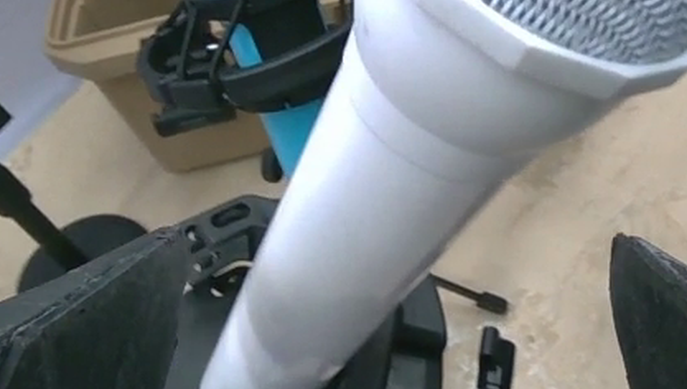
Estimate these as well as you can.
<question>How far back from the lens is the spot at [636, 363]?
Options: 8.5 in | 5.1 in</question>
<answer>5.1 in</answer>
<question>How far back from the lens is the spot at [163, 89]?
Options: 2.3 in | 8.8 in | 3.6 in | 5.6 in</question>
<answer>8.8 in</answer>
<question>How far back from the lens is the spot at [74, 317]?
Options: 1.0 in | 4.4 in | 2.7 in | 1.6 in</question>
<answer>4.4 in</answer>
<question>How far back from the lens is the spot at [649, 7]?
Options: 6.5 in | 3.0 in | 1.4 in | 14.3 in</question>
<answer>3.0 in</answer>
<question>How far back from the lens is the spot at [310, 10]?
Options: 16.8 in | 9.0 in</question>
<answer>9.0 in</answer>
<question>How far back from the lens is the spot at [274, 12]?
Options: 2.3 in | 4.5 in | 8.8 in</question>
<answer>8.8 in</answer>
